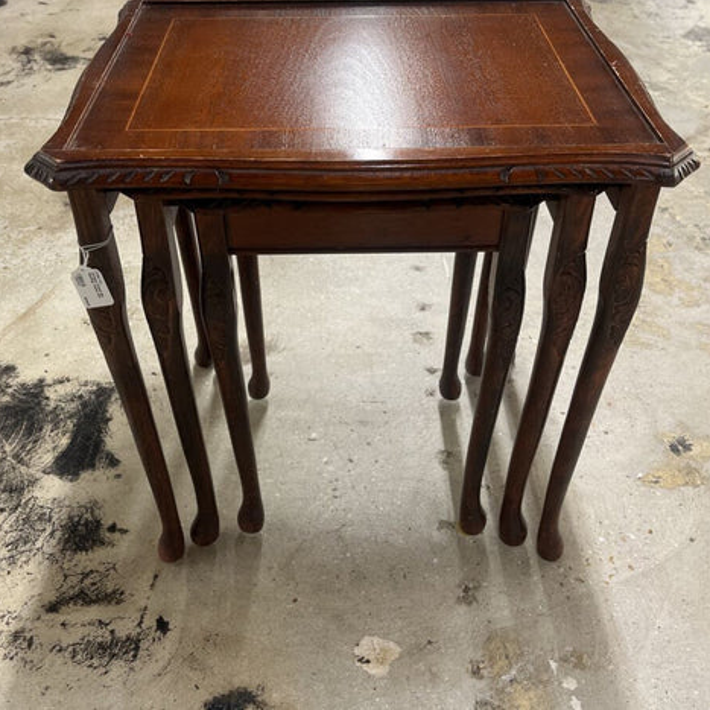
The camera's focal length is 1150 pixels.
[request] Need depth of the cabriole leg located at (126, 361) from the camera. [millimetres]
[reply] 1110 millimetres
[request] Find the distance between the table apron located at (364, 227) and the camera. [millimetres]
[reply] 1055 millimetres
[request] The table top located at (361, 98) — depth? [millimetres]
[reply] 1039 millimetres
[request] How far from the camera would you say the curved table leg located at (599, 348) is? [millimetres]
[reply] 1096 millimetres
